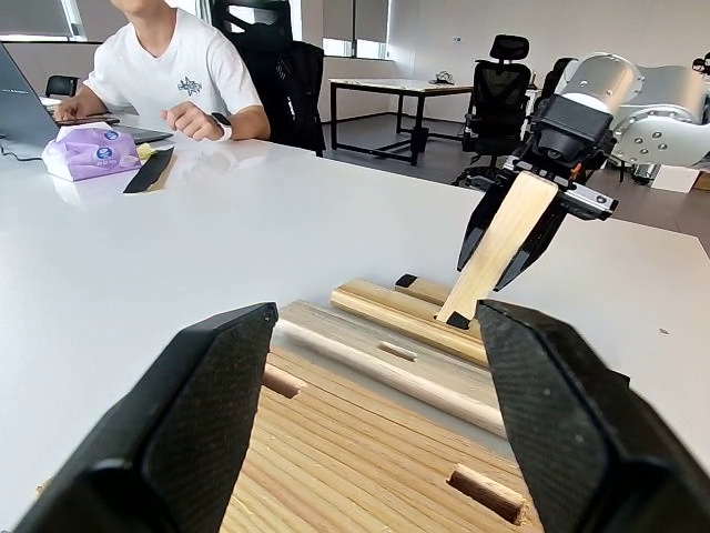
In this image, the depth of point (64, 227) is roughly 41.4 cm.
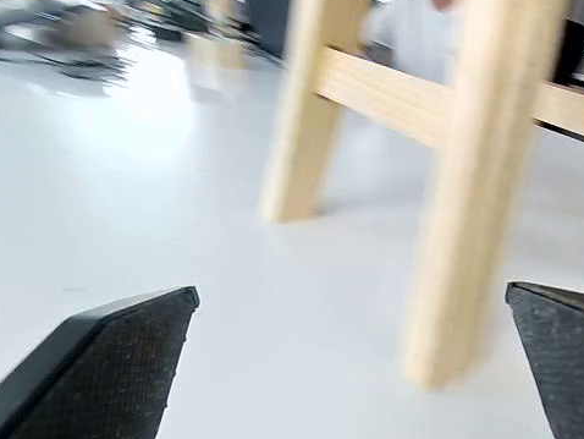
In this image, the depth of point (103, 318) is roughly 7.0 cm.
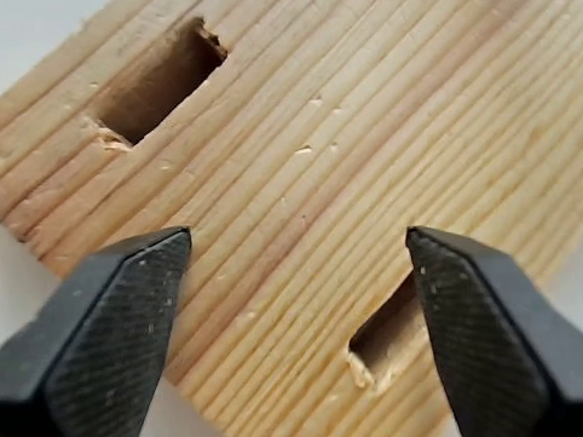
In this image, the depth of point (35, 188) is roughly 10.1 cm.
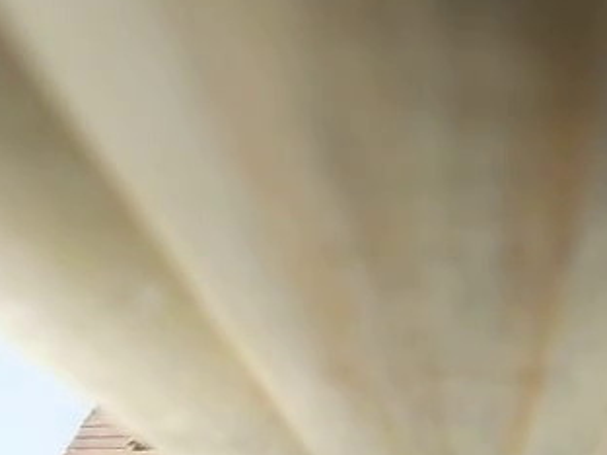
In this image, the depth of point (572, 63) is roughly 8.7 cm.
